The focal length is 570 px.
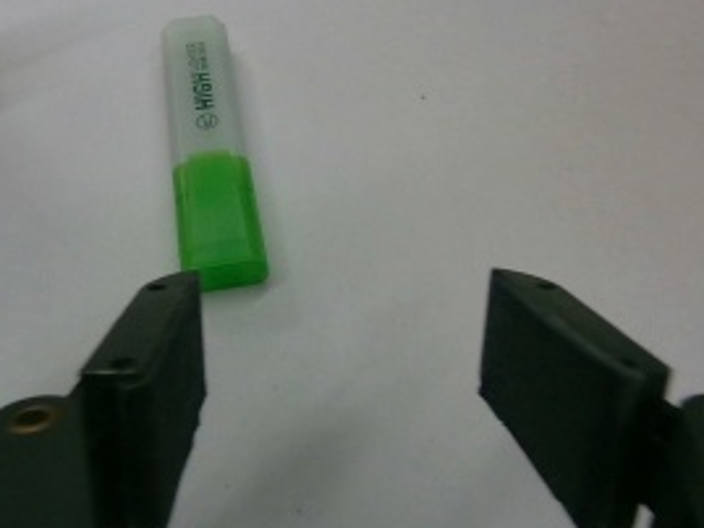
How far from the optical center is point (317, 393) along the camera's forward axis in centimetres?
14.4

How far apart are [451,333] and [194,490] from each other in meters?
0.078

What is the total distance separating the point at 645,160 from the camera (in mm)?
207

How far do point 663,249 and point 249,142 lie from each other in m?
0.137

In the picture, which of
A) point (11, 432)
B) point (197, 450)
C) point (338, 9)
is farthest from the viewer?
point (338, 9)

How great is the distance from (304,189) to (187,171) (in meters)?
0.038

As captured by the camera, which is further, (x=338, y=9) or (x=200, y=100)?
(x=338, y=9)

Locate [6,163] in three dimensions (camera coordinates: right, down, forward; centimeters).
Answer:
(-11.7, -3.4, 18.1)

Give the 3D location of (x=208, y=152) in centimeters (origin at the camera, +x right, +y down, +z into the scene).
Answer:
(-4.6, -3.5, 17.5)

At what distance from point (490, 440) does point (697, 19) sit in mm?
233

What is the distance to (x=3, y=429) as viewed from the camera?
5.9 centimetres

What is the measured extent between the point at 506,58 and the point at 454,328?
0.435 ft

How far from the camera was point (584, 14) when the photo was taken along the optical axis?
0.264 meters

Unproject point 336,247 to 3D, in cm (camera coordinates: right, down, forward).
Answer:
(-0.5, -0.5, 17.2)

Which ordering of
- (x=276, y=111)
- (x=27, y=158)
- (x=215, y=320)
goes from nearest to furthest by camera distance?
(x=215, y=320), (x=27, y=158), (x=276, y=111)

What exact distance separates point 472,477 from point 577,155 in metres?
0.123

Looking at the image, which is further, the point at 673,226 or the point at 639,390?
the point at 673,226

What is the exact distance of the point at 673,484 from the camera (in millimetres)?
69

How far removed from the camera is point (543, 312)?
0.086 metres

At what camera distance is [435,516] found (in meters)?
0.129

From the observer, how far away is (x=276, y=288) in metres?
0.162

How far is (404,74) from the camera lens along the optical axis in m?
0.226

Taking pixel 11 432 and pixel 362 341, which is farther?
pixel 362 341
